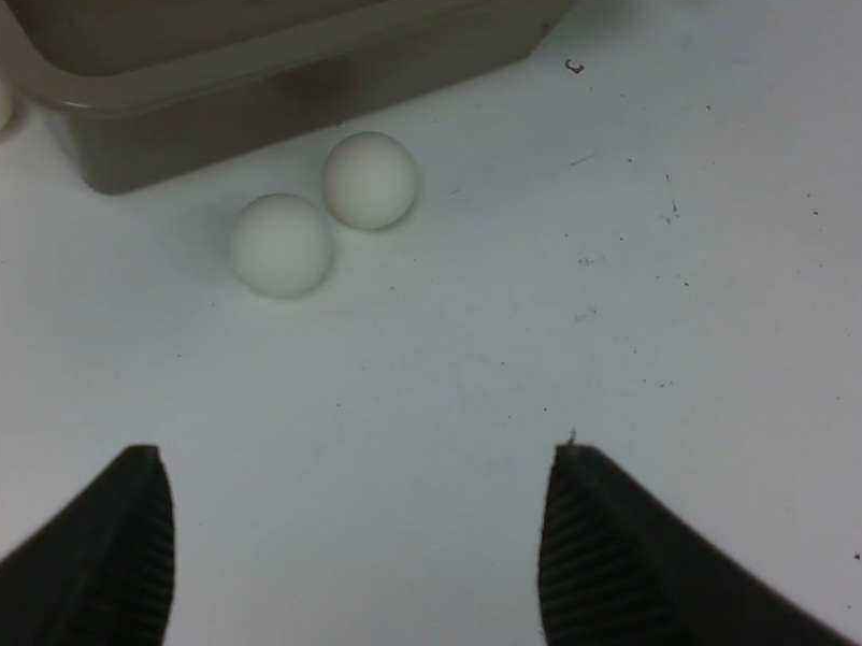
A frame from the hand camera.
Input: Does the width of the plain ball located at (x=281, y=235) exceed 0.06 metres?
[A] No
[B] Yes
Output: [A]
